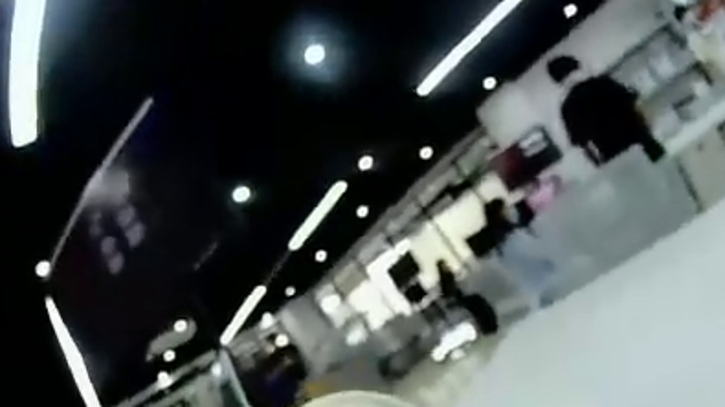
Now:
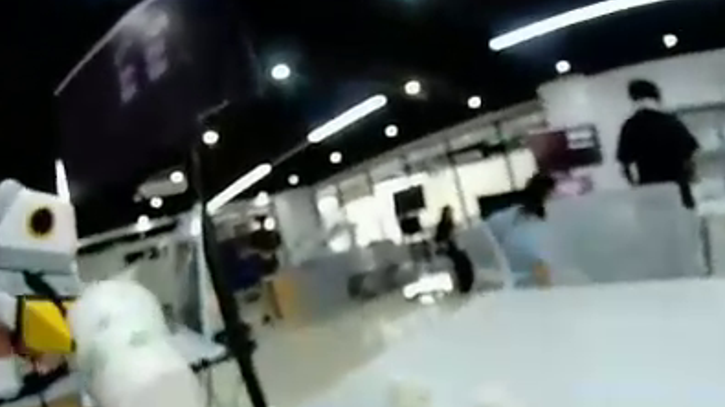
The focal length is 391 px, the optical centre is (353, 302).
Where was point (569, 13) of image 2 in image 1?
[475, 30]
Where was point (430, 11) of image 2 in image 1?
[353, 82]
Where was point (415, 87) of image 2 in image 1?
[368, 160]
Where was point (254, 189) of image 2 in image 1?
[257, 313]
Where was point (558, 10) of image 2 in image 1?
[464, 31]
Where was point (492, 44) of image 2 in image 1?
[420, 91]
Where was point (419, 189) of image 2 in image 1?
[408, 255]
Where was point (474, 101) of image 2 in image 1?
[425, 152]
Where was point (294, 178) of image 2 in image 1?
[290, 290]
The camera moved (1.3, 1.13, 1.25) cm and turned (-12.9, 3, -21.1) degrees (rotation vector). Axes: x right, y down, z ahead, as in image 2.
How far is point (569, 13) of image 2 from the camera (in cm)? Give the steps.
Match in image 1: (475, 30)
Lens distortion: too large to triangulate
Depth by eye ~ 230.5 cm
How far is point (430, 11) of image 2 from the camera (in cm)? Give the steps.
Match in image 1: (353, 82)
Lens distortion: too large to triangulate
Depth by eye ~ 268.7 cm
